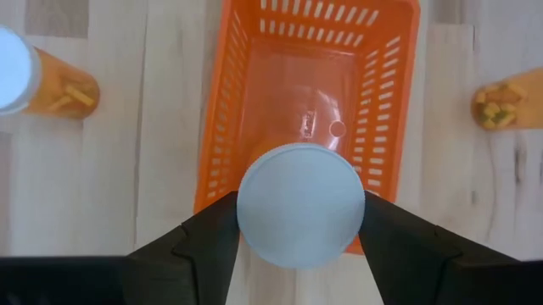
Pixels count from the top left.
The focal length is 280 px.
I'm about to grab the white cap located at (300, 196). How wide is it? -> about 4.3 cm
